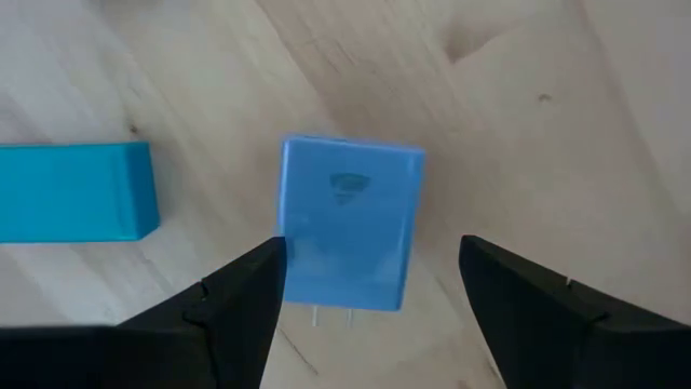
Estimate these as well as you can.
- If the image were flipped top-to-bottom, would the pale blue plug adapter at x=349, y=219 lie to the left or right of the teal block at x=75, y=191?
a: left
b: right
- b: right
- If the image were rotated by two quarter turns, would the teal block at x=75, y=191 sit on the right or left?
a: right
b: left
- a: right
